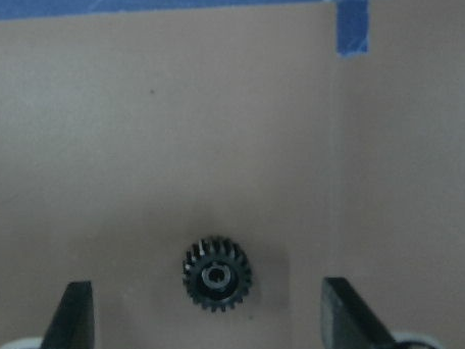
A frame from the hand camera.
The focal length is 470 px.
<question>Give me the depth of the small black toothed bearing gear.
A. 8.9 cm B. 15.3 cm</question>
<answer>B. 15.3 cm</answer>
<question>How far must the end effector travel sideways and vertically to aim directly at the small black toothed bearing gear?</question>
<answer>Right 0.3 cm and up 1.5 cm</answer>
